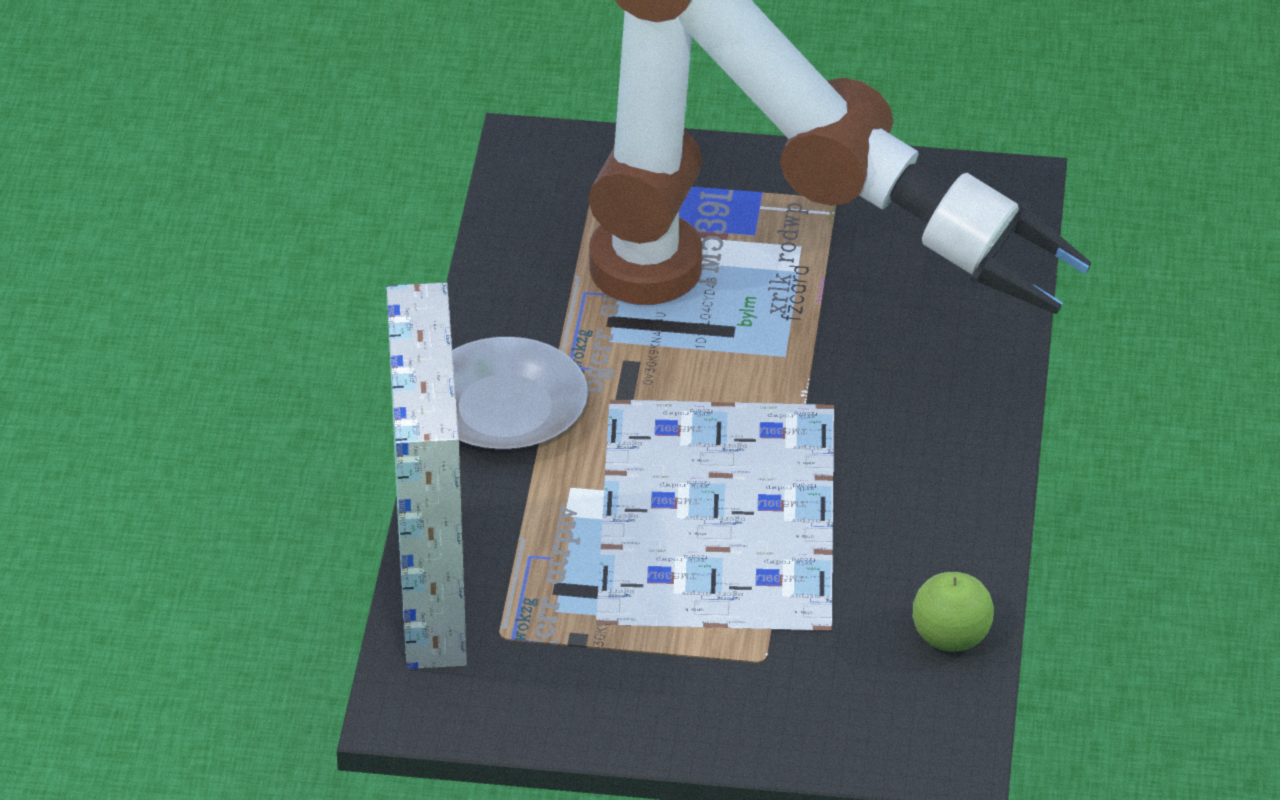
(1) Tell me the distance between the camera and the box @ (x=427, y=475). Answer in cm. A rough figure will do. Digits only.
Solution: 413
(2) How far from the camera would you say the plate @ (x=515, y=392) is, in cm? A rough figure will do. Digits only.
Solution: 454
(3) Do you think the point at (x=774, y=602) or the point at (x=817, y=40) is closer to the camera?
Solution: point at (x=774, y=602)
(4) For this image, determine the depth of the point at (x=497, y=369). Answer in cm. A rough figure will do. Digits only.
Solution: 456
